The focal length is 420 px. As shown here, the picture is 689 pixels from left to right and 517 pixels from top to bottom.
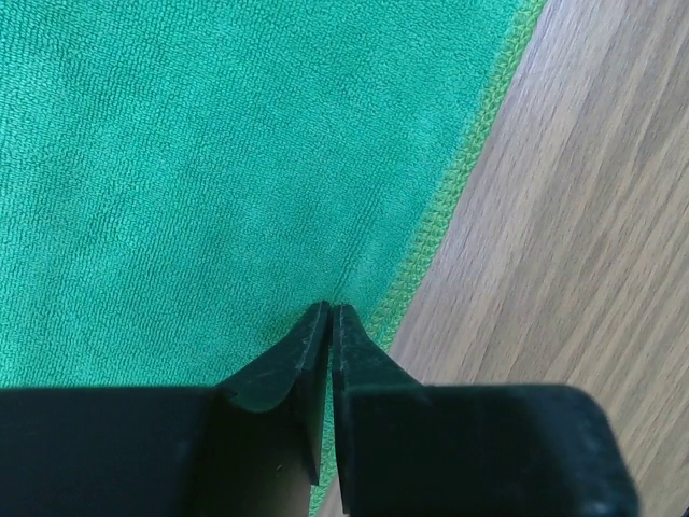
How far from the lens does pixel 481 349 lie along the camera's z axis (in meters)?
0.16

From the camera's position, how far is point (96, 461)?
3.0cm

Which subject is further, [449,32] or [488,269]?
[488,269]

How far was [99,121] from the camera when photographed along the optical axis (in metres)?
0.12

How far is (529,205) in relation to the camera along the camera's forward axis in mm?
147

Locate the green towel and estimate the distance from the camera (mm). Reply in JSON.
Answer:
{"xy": [215, 162], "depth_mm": 128}

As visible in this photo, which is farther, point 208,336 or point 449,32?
point 208,336

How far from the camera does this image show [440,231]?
147 mm

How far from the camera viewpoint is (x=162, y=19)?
11.6 cm

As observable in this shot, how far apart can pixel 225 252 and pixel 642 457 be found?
200 millimetres

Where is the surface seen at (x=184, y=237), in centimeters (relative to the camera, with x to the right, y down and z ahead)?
(-5.2, -0.9, 13.4)

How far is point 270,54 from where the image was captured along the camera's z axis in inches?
4.79

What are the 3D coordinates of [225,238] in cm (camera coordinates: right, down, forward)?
(-4.0, -0.8, 13.6)

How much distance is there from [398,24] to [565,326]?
12.4cm

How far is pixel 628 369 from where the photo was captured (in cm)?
17.1

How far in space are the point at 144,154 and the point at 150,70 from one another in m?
0.02

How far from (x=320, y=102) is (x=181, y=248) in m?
0.06
